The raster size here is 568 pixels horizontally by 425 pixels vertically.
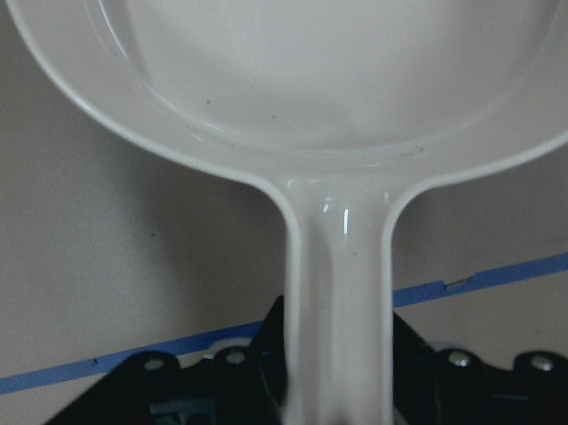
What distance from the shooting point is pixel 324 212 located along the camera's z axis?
137 mm

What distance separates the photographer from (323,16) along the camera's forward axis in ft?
0.61

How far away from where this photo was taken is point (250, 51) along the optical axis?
7.44 inches

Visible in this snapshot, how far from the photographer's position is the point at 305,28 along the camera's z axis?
187 mm

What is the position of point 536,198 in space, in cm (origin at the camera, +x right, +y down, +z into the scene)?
(13.0, -0.7, 22.5)

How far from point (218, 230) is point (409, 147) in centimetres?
10.7

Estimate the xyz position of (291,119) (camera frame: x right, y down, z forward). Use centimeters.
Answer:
(0.3, -3.9, 18.9)

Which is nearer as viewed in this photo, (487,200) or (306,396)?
(306,396)

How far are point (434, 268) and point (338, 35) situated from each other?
0.422 ft

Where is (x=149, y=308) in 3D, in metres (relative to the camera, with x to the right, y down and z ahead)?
(-0.073, 0.052, 0.244)

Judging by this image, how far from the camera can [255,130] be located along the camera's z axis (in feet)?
0.62

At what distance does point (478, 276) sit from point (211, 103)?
0.537ft

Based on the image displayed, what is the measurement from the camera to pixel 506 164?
133 mm

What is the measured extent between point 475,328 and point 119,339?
0.20 metres

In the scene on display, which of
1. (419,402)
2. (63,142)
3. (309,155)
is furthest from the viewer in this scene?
(63,142)

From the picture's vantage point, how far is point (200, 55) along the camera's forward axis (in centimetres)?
18.9

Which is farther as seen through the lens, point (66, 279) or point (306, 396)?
point (66, 279)

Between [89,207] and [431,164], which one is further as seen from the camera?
[89,207]

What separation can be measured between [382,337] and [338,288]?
0.02m

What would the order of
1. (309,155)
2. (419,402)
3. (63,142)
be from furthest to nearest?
(63,142) > (309,155) > (419,402)

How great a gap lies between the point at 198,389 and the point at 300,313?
1.58 inches

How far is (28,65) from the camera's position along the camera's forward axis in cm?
21.4

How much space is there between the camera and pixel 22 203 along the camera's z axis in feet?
0.76
